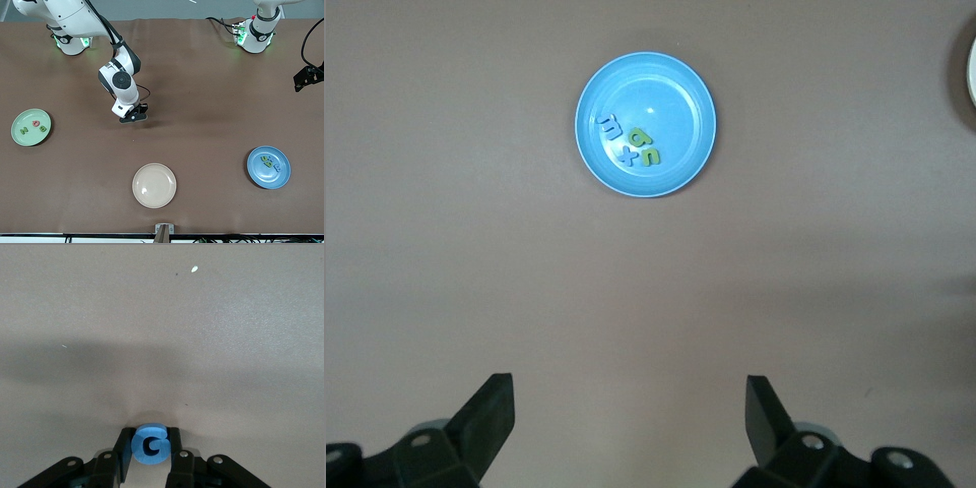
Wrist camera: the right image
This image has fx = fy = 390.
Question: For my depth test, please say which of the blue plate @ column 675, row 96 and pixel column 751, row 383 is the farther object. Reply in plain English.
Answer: Between the blue plate @ column 675, row 96 and pixel column 751, row 383, the greater distance from the camera belongs to the blue plate @ column 675, row 96.

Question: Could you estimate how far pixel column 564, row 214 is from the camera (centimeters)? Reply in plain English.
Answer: From the lens, pixel column 564, row 214 is about 60.1 centimeters away.

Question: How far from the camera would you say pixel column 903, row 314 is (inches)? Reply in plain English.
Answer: In this image, the depth of pixel column 903, row 314 is roughly 23.2 inches.

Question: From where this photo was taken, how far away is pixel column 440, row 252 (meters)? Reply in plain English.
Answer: The distance between the lens and pixel column 440, row 252 is 0.621 meters.

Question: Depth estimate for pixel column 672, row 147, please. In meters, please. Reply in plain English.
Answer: The camera sees pixel column 672, row 147 at a depth of 0.575 meters.

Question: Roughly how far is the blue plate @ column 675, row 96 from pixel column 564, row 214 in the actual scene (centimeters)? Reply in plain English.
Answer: Pixel column 564, row 214 lies at a distance from the blue plate @ column 675, row 96 of about 24.0 centimeters.

